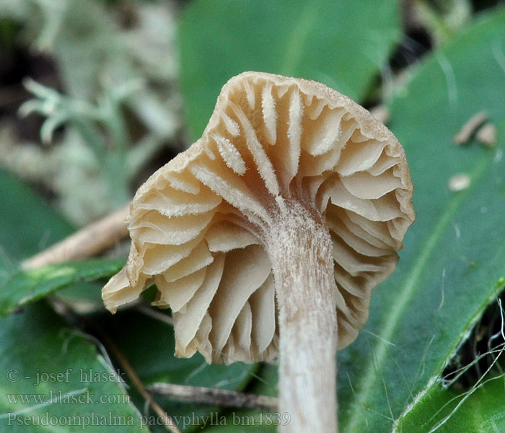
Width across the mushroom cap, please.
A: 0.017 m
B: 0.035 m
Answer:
A
